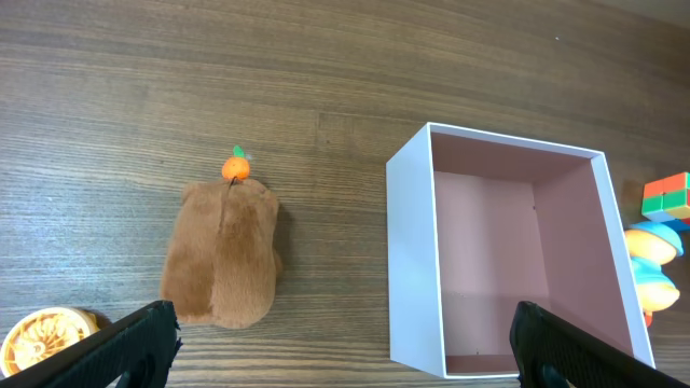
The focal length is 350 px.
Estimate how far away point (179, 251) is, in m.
0.22
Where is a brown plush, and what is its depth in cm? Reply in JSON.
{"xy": [221, 271], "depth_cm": 21.5}
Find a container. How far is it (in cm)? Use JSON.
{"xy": [507, 231], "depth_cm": 38.4}
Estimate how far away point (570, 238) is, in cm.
35.5
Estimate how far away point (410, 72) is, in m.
0.42
